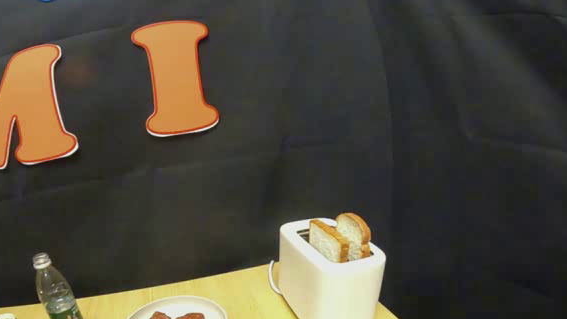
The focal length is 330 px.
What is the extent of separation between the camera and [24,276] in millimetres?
553

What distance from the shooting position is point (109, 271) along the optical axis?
2.134 ft

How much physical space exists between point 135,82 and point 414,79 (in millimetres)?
664

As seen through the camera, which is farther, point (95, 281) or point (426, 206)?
point (426, 206)

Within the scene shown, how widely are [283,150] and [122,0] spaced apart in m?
0.555

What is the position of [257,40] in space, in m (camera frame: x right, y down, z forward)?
(-0.041, -0.321, 0.714)

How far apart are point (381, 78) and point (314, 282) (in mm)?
651

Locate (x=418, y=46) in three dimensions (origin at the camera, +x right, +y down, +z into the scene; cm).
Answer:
(36.2, -34.3, 72.8)

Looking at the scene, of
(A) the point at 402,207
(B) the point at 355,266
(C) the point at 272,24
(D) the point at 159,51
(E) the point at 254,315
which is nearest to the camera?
(B) the point at 355,266

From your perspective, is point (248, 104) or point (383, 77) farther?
point (383, 77)

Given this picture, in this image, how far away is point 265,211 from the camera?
2.555ft

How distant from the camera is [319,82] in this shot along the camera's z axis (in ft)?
2.569

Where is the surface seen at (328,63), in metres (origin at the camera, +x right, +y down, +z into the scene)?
(0.126, -0.279, 0.786)

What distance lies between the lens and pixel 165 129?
667 millimetres

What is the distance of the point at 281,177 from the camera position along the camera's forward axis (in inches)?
30.70

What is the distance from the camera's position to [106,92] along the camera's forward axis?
606 mm

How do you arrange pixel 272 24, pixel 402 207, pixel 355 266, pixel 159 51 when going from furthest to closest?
pixel 402 207 → pixel 272 24 → pixel 159 51 → pixel 355 266

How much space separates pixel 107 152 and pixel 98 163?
35 millimetres

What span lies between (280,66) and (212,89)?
17.5cm

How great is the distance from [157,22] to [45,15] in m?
0.266

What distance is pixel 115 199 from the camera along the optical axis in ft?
2.103

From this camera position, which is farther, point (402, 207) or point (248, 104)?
point (402, 207)

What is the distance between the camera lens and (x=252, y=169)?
0.751 metres
